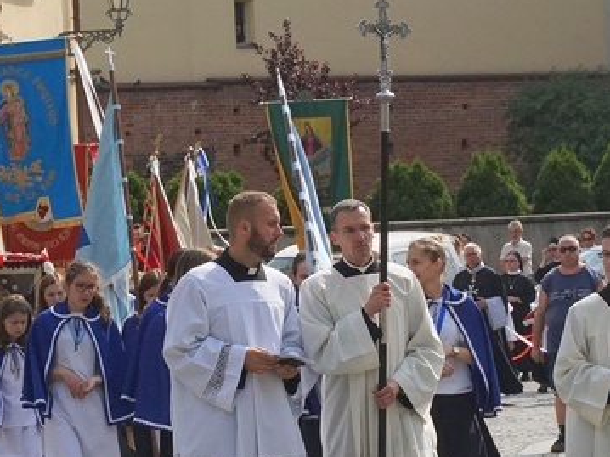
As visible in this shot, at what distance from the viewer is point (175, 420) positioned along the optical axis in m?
10.6

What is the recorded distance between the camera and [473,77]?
56452mm

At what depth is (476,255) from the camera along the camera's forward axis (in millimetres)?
26263

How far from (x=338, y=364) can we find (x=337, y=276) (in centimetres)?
41

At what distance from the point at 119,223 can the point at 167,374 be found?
21.2 feet

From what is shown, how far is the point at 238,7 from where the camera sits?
55.9 metres

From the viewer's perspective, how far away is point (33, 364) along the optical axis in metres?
14.3

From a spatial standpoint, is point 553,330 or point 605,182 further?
point 605,182

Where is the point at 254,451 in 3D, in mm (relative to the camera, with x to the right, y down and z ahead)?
(-216, 944, 10415)

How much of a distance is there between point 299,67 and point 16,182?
101ft

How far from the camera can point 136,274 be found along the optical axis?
65.1 feet

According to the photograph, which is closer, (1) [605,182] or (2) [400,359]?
(2) [400,359]

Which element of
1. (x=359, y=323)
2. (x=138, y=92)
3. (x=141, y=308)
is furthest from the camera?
(x=138, y=92)

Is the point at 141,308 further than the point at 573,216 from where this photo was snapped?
No

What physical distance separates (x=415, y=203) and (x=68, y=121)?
71.9 ft

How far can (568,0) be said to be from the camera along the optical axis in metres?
58.8

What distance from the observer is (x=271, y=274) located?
10701 millimetres

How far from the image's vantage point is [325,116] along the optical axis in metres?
21.1

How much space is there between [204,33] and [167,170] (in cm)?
494

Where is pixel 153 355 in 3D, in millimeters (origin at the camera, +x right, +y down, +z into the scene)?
(-819, 690, 13294)

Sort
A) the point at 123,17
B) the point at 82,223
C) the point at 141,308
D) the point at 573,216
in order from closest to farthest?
the point at 141,308 < the point at 82,223 < the point at 123,17 < the point at 573,216

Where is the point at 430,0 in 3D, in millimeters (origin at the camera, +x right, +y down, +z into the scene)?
(2900, -5249, 56901)

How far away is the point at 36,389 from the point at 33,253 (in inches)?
303
